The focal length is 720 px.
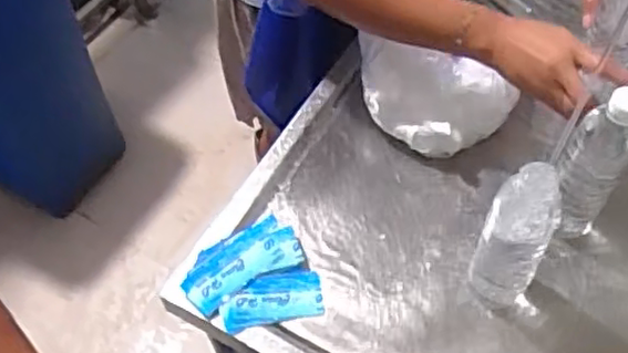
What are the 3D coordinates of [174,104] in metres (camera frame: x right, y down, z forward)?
(-0.421, -0.216, 2.203)

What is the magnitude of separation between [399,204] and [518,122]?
180 millimetres

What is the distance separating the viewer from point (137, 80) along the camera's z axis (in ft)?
7.187

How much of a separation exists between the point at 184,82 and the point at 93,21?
0.993 feet

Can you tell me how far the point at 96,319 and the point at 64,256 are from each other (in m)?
0.176

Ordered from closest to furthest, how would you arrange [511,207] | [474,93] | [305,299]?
[511,207]
[305,299]
[474,93]

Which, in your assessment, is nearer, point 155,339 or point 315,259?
point 315,259

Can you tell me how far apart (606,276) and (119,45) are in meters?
1.706

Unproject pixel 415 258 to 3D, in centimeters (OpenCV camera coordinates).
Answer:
(11.2, 9.0, 77.7)

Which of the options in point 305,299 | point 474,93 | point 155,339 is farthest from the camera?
point 155,339

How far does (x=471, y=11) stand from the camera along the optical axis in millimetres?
735

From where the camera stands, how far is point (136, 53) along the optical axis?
2152mm

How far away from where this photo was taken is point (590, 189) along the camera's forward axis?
723 millimetres

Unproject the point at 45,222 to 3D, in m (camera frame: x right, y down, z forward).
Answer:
(-0.639, 0.113, 1.733)

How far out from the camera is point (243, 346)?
73.0cm

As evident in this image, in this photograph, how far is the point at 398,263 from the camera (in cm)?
77.4

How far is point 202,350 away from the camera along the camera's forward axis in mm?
1548

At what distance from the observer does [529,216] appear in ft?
2.054

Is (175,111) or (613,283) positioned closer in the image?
(613,283)

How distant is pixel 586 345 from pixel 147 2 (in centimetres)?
166.1

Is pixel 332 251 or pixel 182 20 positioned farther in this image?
pixel 182 20

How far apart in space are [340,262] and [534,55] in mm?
294

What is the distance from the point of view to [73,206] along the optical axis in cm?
173.7
